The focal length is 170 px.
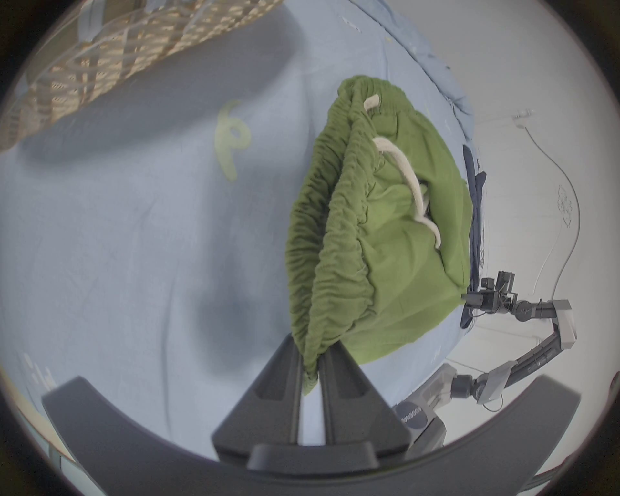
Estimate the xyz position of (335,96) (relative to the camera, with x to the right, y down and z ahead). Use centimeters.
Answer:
(2.2, -13.7, 11.7)

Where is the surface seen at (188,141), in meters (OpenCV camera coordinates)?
(-0.066, -0.058, 0.068)

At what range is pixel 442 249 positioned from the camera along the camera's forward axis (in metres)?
0.18

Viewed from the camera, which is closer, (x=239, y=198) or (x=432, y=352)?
(x=239, y=198)

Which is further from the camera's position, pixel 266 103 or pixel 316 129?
pixel 316 129

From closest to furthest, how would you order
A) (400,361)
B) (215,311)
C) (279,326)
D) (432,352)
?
(215,311), (279,326), (400,361), (432,352)

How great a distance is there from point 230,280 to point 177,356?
0.185 ft

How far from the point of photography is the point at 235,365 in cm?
8.4

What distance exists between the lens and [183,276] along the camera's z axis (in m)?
0.07

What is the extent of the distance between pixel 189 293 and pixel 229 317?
26mm

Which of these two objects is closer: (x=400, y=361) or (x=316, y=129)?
(x=316, y=129)

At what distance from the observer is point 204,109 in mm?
69

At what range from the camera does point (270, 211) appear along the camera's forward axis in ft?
0.31

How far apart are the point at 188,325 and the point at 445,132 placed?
60.4cm

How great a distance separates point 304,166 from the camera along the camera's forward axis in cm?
10.6

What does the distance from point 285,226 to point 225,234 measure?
3.5 cm

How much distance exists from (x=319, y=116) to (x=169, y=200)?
0.12m

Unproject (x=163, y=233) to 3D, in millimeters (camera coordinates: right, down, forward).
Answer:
(-73, -7, 66)

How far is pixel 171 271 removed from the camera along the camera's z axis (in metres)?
0.07

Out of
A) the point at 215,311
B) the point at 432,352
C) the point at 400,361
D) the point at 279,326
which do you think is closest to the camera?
the point at 215,311

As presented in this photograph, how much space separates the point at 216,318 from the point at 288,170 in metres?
0.10

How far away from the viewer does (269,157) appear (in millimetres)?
93

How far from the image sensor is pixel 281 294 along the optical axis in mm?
101
